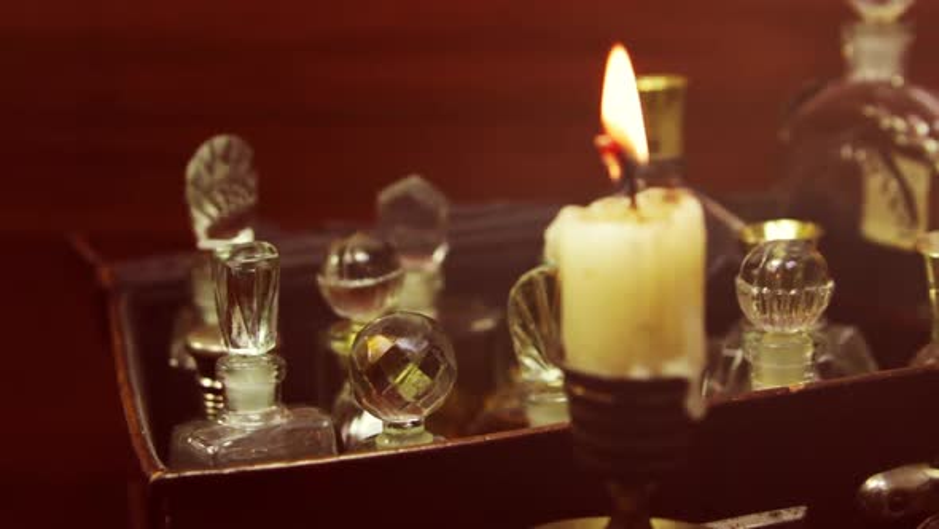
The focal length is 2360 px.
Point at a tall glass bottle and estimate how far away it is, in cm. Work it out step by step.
Position in the image: (250, 375)
Endpoints: (247, 242), (253, 461)
Apparent span = sqrt((253 - 247)^2 + (461 - 242)^2) = 219 px
True span ≈ 3.8 cm
Depth = focal length * true span / apparent span = 2360 * 3.8 / 219 = 40.9 cm
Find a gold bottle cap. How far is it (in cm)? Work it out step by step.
Position in the image: (779, 231)
Endpoints: (739, 236), (823, 230)
Apparent span = sqrt((823 - 739)^2 + (236 - 230)^2) = 84 px
True span ≈ 1.7 cm
Depth = focal length * true span / apparent span = 2360 * 1.7 / 84 = 47.8 cm
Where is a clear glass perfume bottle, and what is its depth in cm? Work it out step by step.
Position in the image: (212, 231)
Endpoints: (206, 413), (228, 136)
Apparent span = sqrt((228 - 206)^2 + (413 - 136)^2) = 278 px
True span ≈ 5.7 cm
Depth = focal length * true span / apparent span = 2360 * 5.7 / 278 = 48.4 cm
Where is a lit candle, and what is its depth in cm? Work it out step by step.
Position in the image: (632, 263)
Endpoints: (619, 47), (638, 375)
Apparent span = sqrt((638 - 619)^2 + (375 - 47)^2) = 329 px
True span ≈ 4.7 cm
Depth = focal length * true span / apparent span = 2360 * 4.7 / 329 = 33.7 cm
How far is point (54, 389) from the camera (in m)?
0.64
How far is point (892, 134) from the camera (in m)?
0.53
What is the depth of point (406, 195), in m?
0.50
